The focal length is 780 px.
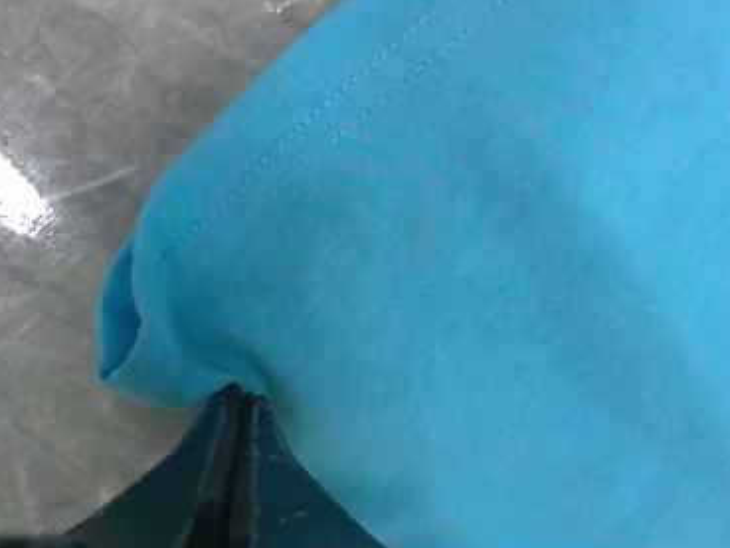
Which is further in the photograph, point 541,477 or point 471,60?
point 541,477

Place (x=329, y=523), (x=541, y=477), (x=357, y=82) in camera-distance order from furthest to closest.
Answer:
(x=541, y=477) > (x=357, y=82) > (x=329, y=523)

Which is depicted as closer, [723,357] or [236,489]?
[236,489]

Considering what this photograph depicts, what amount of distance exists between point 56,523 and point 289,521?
0.087 metres

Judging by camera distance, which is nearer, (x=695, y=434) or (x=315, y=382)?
(x=315, y=382)

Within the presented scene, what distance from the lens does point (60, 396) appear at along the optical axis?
14.1 cm

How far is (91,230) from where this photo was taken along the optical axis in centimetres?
13.4

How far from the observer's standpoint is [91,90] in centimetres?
12.8

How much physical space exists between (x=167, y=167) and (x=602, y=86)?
78 mm

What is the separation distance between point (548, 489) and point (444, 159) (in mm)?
75

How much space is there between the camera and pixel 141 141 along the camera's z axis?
0.132m

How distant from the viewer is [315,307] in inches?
5.67

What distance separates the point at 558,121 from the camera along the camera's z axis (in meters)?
0.145

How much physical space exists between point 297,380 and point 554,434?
5.6 centimetres

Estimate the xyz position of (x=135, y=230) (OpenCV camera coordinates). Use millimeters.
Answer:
(-41, -8, 134)

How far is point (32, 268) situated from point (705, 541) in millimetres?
157

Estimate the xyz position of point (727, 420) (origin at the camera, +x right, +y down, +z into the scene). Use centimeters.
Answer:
(7.7, 3.1, 17.2)

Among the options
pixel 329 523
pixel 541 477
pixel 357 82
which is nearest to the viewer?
pixel 329 523

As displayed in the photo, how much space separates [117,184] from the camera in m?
0.133

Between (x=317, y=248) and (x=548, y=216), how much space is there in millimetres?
44

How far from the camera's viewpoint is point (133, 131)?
0.430ft

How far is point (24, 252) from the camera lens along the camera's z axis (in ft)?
0.434

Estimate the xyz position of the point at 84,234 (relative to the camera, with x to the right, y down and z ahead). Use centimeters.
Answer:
(-5.0, -0.7, 13.4)
